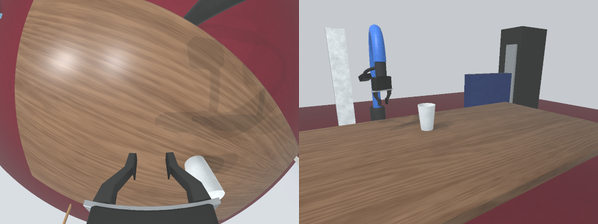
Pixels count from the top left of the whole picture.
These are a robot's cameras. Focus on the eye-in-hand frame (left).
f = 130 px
Query: Find the depth of the cup at <204, 176>.
Result: 8.4in
Query: Please compare pixel <87, 192> and pixel <70, 141> and say which is nearer to the camera.
Result: Pixel <70, 141>
Query: What's the camera depth reading for pixel <187, 129>?
Result: 9.8in
Query: Give me the range from the camera to pixel <258, 24>.
Result: 24.9in
Query: At what distance from the camera does pixel <108, 165> appear?
Result: 11.6in
Query: Hey, which is nearer the camera, pixel <128, 108> or pixel <236, 165>?
Result: Pixel <128, 108>
Query: How far is the cup at <204, 176> away from pixel <87, 192>?
Result: 16.4in
